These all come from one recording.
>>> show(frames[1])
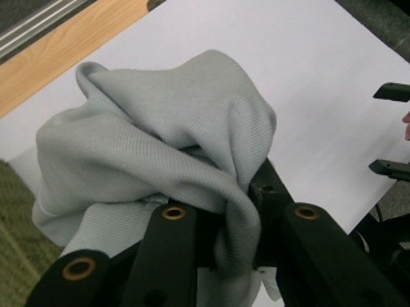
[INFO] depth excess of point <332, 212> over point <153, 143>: 35.1 cm
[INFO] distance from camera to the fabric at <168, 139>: 8.4 cm
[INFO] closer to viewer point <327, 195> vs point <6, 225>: point <6, 225>
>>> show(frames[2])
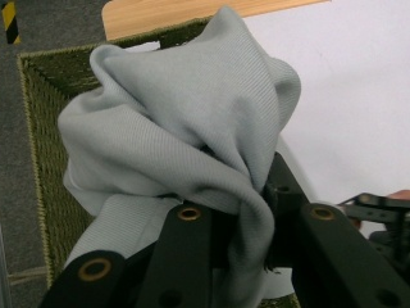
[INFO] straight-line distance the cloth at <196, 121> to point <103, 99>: 3.1 cm
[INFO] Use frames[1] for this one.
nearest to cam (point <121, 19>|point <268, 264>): point <268, 264>
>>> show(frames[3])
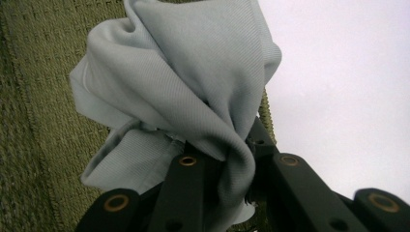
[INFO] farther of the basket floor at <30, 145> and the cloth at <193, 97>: the basket floor
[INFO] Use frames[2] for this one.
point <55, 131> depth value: 38.4 cm
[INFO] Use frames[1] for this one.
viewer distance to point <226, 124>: 8.3 cm
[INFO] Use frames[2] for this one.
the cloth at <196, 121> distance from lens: 7.9 cm
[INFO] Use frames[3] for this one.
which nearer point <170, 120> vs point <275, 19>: point <170, 120>
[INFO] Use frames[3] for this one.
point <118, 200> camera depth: 6.0 cm
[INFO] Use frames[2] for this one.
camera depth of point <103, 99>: 8.7 cm
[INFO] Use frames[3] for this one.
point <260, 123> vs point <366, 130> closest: point <260, 123>
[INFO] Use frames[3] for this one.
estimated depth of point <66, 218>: 26.1 cm
